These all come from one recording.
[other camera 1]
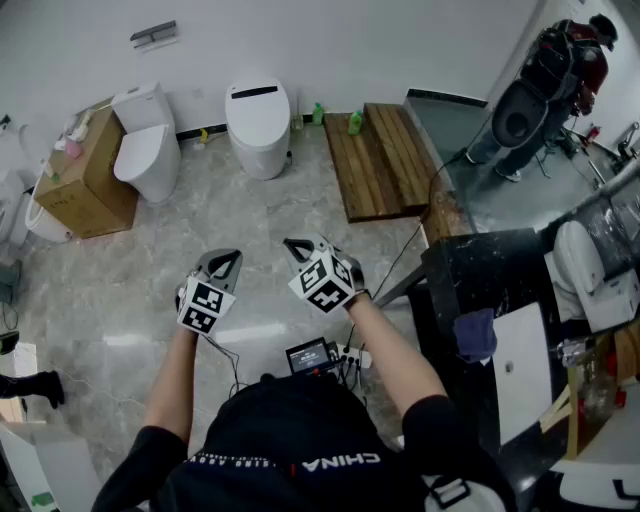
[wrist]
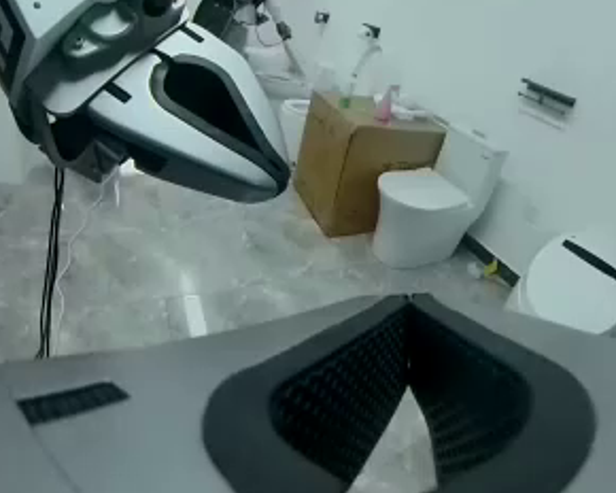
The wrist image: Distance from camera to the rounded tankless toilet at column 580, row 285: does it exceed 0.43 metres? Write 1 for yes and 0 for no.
1

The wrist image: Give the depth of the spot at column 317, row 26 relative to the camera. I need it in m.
3.49

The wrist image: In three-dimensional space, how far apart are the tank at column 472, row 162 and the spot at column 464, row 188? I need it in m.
0.15

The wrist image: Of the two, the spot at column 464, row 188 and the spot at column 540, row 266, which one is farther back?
spot at column 464, row 188

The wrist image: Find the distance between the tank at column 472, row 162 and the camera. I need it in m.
1.50

